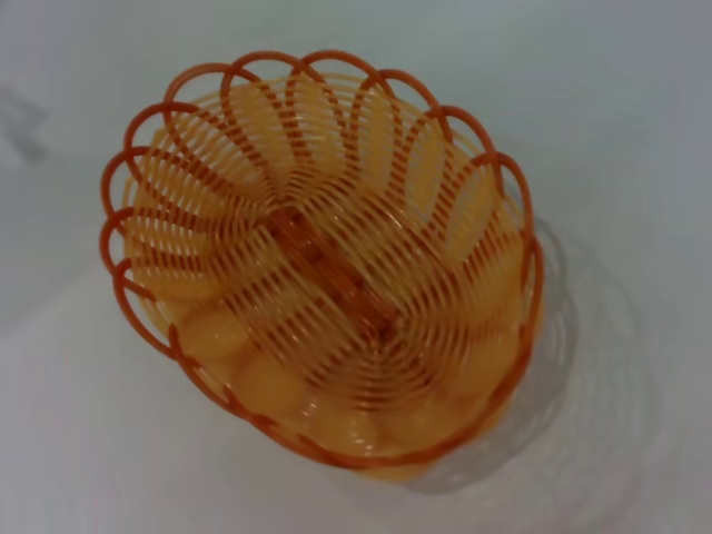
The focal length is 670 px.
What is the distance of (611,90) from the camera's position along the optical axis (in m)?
0.319

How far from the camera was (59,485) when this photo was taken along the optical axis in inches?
10.59

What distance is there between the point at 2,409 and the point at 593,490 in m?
0.240

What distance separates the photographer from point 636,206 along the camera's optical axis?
0.286 metres

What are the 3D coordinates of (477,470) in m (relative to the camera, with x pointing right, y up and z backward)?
(0.041, -0.073, -0.245)

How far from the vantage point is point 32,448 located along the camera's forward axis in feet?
0.914

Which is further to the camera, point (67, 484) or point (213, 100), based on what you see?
point (213, 100)

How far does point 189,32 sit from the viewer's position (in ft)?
1.289

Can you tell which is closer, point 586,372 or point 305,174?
point 586,372

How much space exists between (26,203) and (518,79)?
0.842 feet

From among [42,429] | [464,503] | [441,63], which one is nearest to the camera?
[464,503]

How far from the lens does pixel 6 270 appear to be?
1.080 feet

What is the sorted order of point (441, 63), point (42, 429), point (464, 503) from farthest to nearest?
point (441, 63) → point (42, 429) → point (464, 503)

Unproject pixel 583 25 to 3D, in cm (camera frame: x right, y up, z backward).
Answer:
(11.1, 12.3, -34.3)

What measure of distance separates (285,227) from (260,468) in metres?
0.100

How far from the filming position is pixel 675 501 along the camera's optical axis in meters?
0.229

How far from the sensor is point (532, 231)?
0.925 ft

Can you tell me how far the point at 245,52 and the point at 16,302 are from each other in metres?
0.176

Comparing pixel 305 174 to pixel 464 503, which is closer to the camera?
pixel 464 503

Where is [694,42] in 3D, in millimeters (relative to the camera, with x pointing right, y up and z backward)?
(158, 108, -324)

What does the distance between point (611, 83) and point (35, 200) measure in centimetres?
29.1

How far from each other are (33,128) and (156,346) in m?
0.170

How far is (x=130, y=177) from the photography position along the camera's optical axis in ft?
1.053
